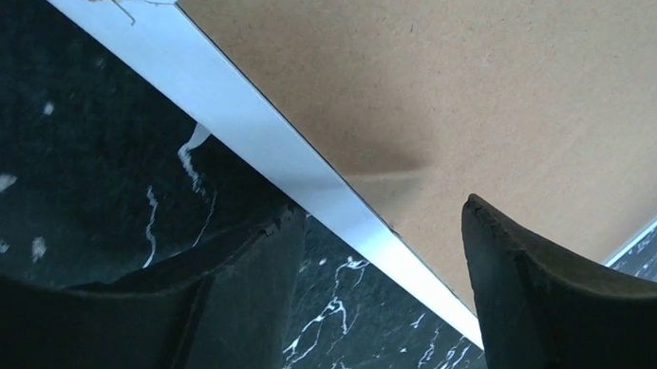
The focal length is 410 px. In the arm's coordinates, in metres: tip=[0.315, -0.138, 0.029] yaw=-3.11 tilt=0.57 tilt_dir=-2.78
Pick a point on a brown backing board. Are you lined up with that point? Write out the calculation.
Brown backing board: at (522, 61)
Spot straight below the gripper: (369, 183)
Error right in the picture ≈ 0.068 m
Error up in the picture ≈ 0.033 m
Picture right, in the arm's axes = (cos(yaw), sin(yaw)) = (cos(-3.11), sin(-3.11)) = (-1.000, -0.032)
Picture up, in the arm's axes = (-sin(yaw), cos(yaw)) = (0.032, -1.000)
Move = error right × picture right + error up × picture up = 0.068 × (-1.000, -0.032) + 0.033 × (0.032, -1.000) = (-0.067, -0.035) m
New position = tip + move = (0.315, -0.138) + (-0.067, -0.035) = (0.248, -0.173) m
Distance to move = √((-0.067)² + (-0.035)²) = 0.076 m
Lined up (within 0.02 m)? 0.076 ≥ 0.02, so no
